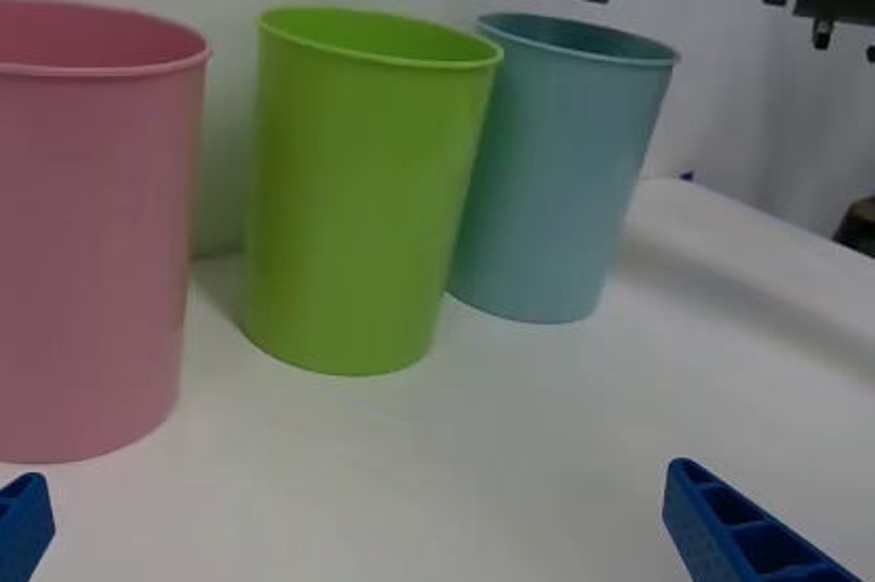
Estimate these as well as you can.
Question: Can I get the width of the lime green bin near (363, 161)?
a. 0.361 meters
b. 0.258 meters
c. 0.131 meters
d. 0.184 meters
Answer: c

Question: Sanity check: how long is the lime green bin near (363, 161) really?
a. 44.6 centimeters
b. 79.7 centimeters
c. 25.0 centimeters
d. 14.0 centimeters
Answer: c

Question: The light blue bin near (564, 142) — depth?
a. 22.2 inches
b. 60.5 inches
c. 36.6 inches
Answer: a

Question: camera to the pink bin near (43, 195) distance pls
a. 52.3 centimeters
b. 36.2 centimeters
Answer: b

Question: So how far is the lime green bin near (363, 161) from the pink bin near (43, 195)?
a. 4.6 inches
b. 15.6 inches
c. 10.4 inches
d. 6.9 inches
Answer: d

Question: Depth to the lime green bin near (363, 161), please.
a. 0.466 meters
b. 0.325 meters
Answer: a

